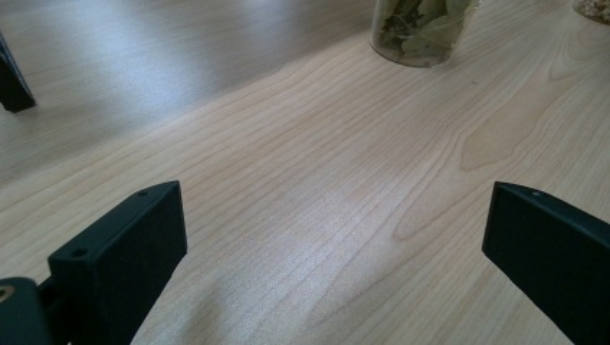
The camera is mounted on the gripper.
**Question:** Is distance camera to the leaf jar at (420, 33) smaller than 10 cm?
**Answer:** nope

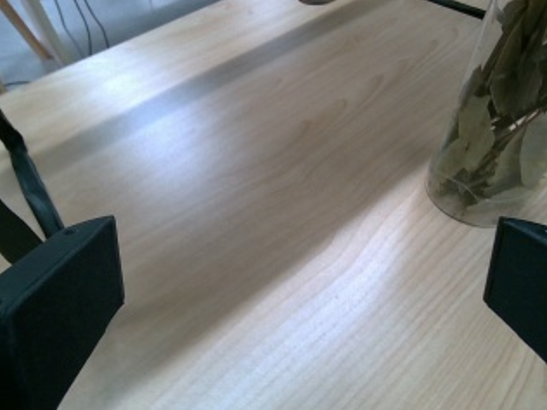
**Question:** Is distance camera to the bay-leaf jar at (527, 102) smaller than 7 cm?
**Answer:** nope

